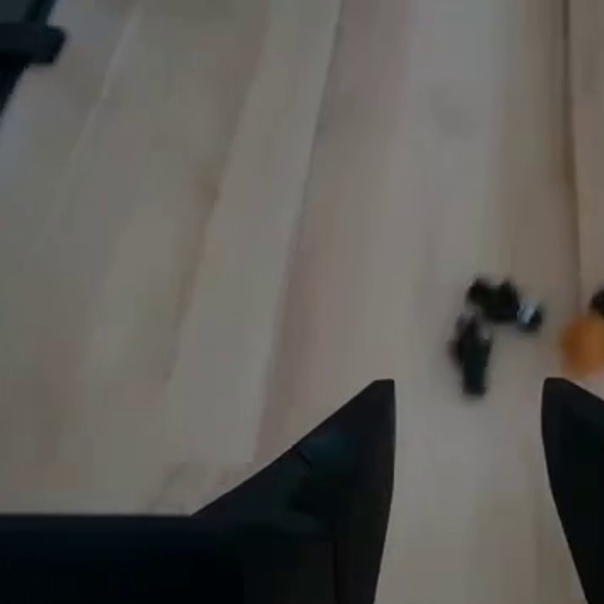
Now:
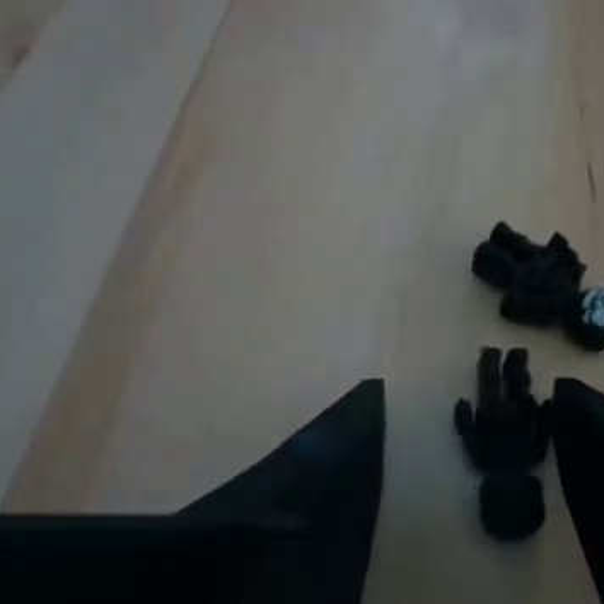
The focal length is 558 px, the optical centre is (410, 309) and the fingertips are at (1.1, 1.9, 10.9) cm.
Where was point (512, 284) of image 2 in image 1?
[487, 305]
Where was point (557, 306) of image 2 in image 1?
[509, 315]
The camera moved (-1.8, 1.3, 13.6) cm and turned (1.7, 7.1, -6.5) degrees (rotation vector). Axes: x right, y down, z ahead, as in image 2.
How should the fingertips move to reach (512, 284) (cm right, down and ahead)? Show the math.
In image 1: (487, 305)
Lens distortion: small
With the camera's turn undone = (487, 305) rotated by (-1.7, -7.1, 6.5) degrees = (417, 326)
Parallax in x = 417 − 512 = -95 px
Pixels from centre = 417 − 410 = 7 px
Depth = (focal length × move right − pixels from centre × move ahead) / parallax = (558 × (-1.8) − 7 × 13.6) / (-95) = (-1004.4 − 95.2) / (-95) = -1099.6 / (-95) = 11.6 cm
Right of the camera = (x − centre x) × depth / focal length = (512 − 410) × 11.6 / 558 = 2.1 cm
Down from the camera = (y − centre y) × depth / focal length = (284 − 309) × 11.6 / 558 = -0.5 cm
Offset = (right, down, depth) − fingertips = (2.1, -0.5, 11.6) − (1.1, 1.9, 10.9) = (1.0, -2.4, 0.7) cm
Is that point where the fingertips would close? no
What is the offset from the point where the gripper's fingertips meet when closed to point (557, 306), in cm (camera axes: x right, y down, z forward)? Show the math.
In image 1: (509, 315)
Lens distortion: small
With the camera's turn undone = (509, 315) rotated by (-1.7, -7.1, 6.5) degrees = (437, 338)
Parallax in x = 437 − 557 = -120 px
Pixels from centre = 437 − 410 = 27 px
Depth = (focal length × move right − pixels from centre × move ahead) / parallax = (558 × (-1.8) − 27 × 13.6) / (-120) = (-1004.4 − 367.2) / (-120) = -1371.6 / (-120) = 11.4 cm
Right of the camera = (x − centre x) × depth / focal length = (557 − 410) × 11.4 / 558 = 3.0 cm
Down from the camera = (y − centre y) × depth / focal length = (306 − 309) × 11.4 / 558 = -0.1 cm
Offset = (right, down, depth) − fingertips = (3.0, -0.1, 11.4) − (1.1, 1.9, 10.9) = (1.9, -2.0, 0.5) cm
Is that point where the fingertips would close? maybe
